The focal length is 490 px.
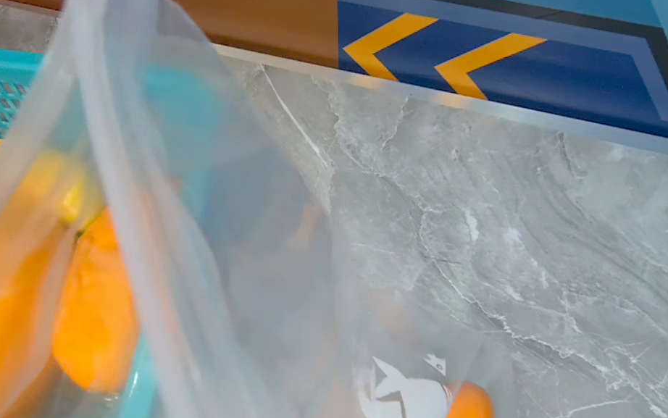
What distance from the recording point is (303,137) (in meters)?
0.425

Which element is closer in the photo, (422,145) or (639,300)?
(639,300)

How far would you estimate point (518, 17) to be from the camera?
0.386m

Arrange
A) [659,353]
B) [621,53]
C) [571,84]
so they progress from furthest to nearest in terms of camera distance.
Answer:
[571,84] → [621,53] → [659,353]

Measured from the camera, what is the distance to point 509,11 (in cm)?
38.4

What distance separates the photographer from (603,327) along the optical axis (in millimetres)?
350

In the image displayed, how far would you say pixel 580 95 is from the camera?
43.1 cm

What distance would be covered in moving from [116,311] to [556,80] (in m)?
0.379

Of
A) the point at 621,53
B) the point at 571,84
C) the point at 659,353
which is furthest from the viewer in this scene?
the point at 571,84

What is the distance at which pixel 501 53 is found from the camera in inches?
16.42

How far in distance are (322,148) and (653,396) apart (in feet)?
0.975

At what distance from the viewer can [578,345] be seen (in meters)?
0.344

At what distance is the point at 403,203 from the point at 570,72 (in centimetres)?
16.7

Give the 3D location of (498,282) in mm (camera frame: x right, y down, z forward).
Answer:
(123, 53, 366)

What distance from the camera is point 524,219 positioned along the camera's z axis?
387mm

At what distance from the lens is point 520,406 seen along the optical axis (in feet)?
1.075

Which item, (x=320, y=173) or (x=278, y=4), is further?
(x=278, y=4)

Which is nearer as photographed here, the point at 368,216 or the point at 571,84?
the point at 368,216

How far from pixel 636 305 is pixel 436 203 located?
0.159 meters

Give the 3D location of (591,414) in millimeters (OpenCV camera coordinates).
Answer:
(175, 131, 324)

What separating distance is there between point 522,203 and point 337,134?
6.27 inches

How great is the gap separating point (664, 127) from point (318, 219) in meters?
0.304

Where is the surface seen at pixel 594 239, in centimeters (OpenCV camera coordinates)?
(19.8, 2.4, 37.9)
